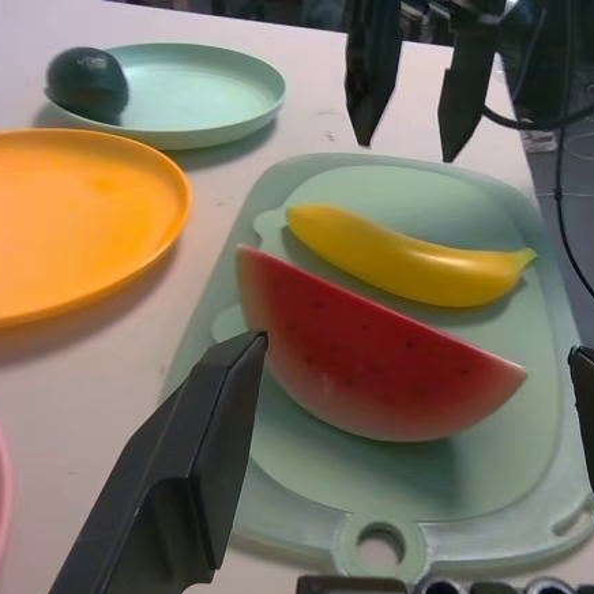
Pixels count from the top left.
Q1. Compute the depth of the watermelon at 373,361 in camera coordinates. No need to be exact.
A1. Approx. 22 cm.

